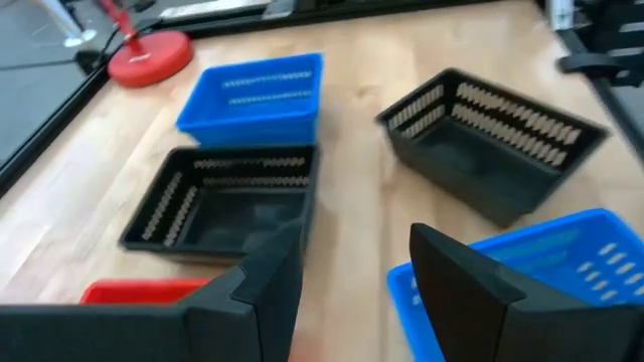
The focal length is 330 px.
From where the camera stands, is the spot at pixel (360, 178) or the spot at pixel (459, 196) closer? Tell me briefly.
=> Looks like the spot at pixel (459, 196).
Along the viewing direction, how far away is the spot at pixel (367, 130)? Tell me briefly.
=> Roughly 38 centimeters.
is the camera less than 93 centimeters away from the spot at pixel (397, 41)
=> Yes
What's the range from the camera to the spot at pixel (612, 145)? Tell me briefly.
=> Its depth is about 31 centimeters.
Say whether the spot at pixel (115, 301) sits closer to the lens than the spot at pixel (215, 19) does.
=> Yes
The spot at pixel (360, 178) to the spot at pixel (612, 145), how far? Tell me briefly.
=> Around 25 centimeters, point to point.
